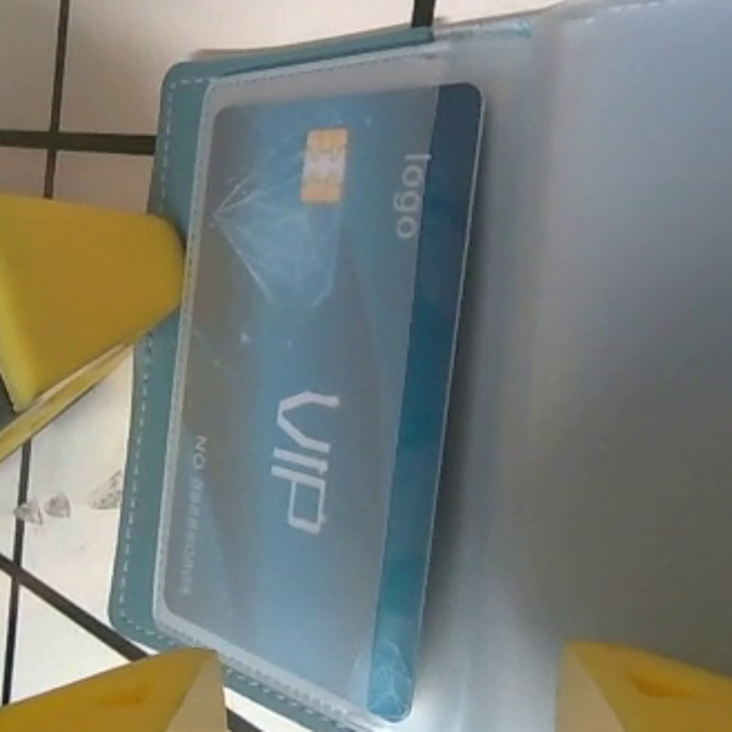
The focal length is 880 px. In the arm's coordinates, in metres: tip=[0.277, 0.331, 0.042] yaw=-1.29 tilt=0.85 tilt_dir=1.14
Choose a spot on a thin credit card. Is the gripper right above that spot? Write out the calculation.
Thin credit card: pixel (330, 225)
Going straight down, the gripper lands at: (506, 647)
Offset right in the image ≈ -0.026 m
Offset up in the image ≈ 0.057 m
Image right, in the arm's axes = (cos(yaw), sin(yaw)) = (cos(-1.29), sin(-1.29)) = (0.277, -0.961)
Image up, in the arm's axes = (-sin(yaw), cos(yaw)) = (0.961, 0.277)
Move = offset right × image right + offset up × image up = -0.026 × (0.277, -0.961) + 0.057 × (0.961, 0.277) = (0.048, 0.041) m
New position = tip + move = (0.277, 0.331) + (0.048, 0.041) = (0.325, 0.372) m
Distance to move = √(0.048² + 0.041²) = 0.063 m
Lined up (within 0.02 m)? 0.063 ≥ 0.02, so no
